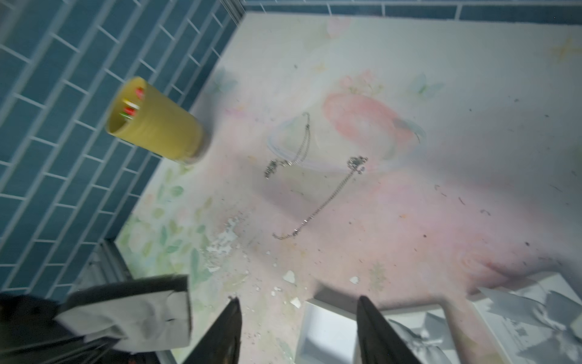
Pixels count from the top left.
With depth held fixed, what translation aligns the gripper with the big grey bow @ (518, 311)? Spell it out.
Answer: Right: twenty-two centimetres; down: ten centimetres
Suppose you drive the end effector forward by 3 centimetres. Would you still come up short of the big grey bow @ (518, 311)?
Answer: Yes
